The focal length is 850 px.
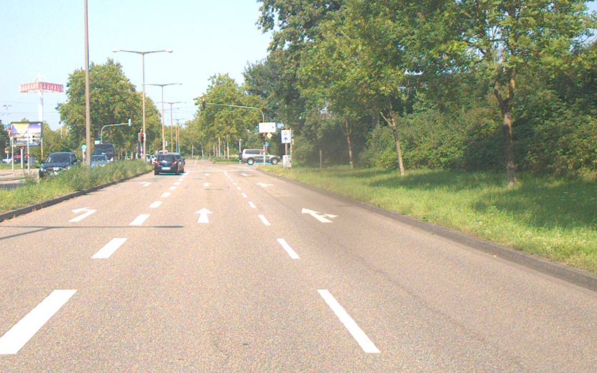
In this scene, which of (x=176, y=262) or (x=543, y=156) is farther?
(x=543, y=156)

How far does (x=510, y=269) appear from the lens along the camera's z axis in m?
11.6

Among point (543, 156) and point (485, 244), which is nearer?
point (485, 244)

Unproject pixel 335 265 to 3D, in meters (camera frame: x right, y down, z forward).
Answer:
(0.51, 1.03, 11.75)

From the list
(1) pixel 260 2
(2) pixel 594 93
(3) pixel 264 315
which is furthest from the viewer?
(1) pixel 260 2

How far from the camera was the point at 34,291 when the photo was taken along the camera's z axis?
362 inches

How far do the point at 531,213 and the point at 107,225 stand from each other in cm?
860

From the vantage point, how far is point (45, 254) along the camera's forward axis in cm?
1262

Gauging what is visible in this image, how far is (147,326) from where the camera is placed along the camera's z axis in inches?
296

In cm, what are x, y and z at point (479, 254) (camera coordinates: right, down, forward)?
(274, 98, 1318)

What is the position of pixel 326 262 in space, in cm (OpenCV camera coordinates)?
(39, 103, 1215)

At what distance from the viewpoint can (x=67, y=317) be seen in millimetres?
7933

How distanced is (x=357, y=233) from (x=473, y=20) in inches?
341

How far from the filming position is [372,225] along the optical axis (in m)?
18.4

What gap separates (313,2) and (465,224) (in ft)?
143

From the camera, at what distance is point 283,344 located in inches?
271

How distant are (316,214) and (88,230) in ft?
22.3

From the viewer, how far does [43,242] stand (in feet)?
47.1

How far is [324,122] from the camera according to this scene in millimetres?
61021

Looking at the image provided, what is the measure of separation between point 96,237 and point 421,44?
35.5ft

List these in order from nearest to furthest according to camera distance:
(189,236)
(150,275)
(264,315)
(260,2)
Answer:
1. (264,315)
2. (150,275)
3. (189,236)
4. (260,2)

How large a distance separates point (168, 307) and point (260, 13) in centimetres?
5305

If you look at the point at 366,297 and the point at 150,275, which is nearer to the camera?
the point at 366,297
